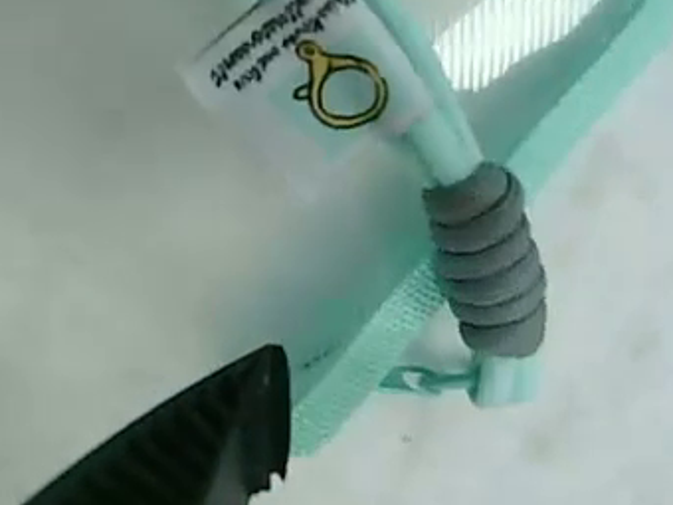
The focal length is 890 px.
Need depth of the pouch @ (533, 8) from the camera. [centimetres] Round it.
about 19 centimetres
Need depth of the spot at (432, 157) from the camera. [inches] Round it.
about 6 inches
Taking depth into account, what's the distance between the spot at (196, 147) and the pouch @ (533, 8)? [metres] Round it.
about 0.08 metres
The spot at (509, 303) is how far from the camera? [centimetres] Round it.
about 18 centimetres
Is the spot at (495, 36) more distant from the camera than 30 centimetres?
no
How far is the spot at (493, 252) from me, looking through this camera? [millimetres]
about 170 millimetres
